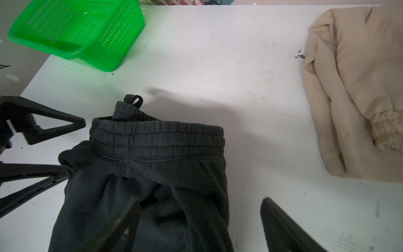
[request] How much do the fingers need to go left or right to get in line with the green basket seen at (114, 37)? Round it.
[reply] 21 cm to the left
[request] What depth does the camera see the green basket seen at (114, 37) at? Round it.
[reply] 34 cm
